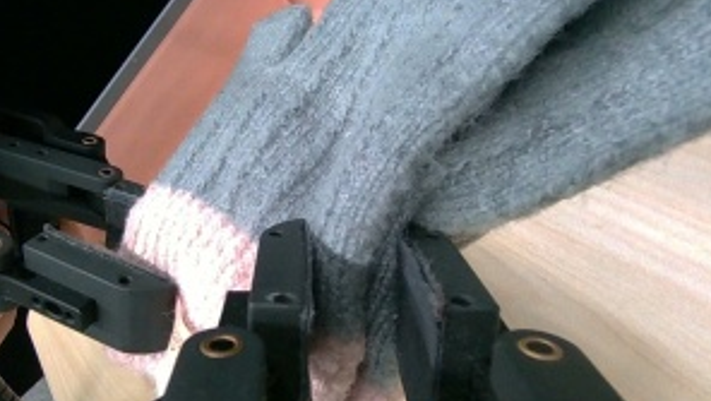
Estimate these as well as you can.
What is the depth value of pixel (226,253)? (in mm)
Relative to the camera, pixel (226,253) sits at a depth of 118 millimeters.
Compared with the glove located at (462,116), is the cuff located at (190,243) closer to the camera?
No.
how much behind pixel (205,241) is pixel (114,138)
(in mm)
Taking pixel (205,241) as the reference, pixel (114,138) is farther away by 255 millimeters.
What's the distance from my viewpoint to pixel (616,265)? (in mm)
From where the picture was taken, pixel (616,265) is about 230 millimeters away.
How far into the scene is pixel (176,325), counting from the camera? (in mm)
From where the picture was taken, pixel (176,325) is about 129 millimeters away.
